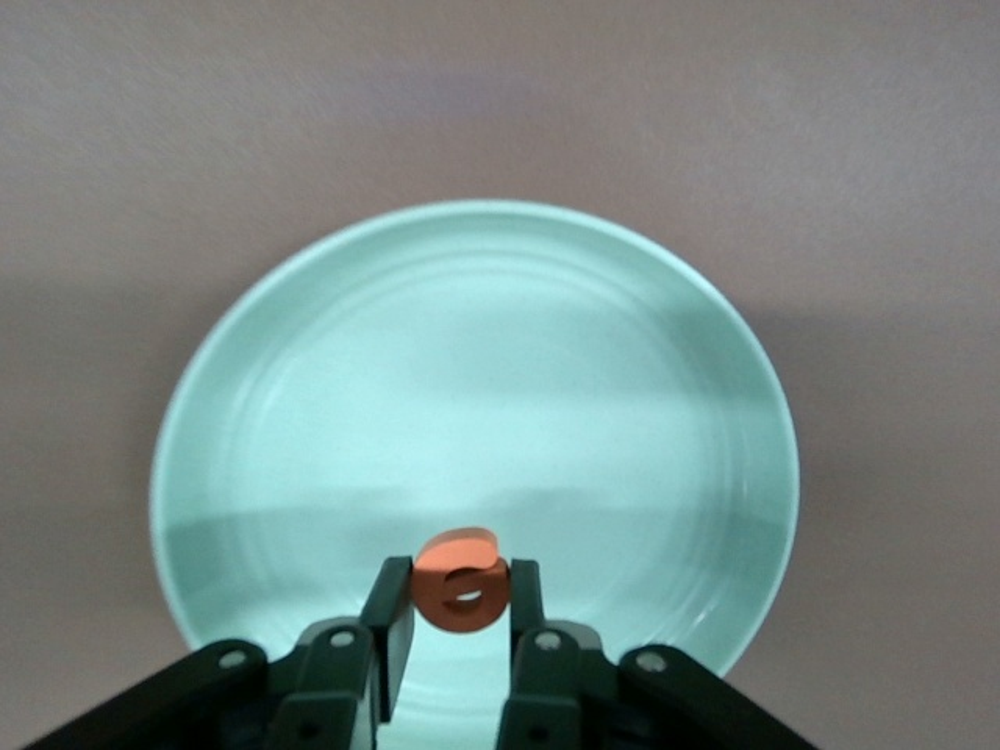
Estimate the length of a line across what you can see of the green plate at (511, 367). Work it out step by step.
Physical size ≈ 18.6 cm
Edges: (165, 419), (794, 443)
Size in the image = sqrt((794 - 165)^2 + (443 - 419)^2) = 629 px
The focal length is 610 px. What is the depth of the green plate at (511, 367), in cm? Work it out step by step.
Depth = focal length * physical size / size in the image = 610 * 18.6 / 629 = 18.0 cm
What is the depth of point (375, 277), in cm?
17.8
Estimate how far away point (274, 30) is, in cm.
17.0
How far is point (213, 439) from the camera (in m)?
0.180
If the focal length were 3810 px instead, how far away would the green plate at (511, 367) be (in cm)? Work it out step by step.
Depth = focal length * physical size / size in the image = 3810 * 18.6 / 629 = 112.7 cm
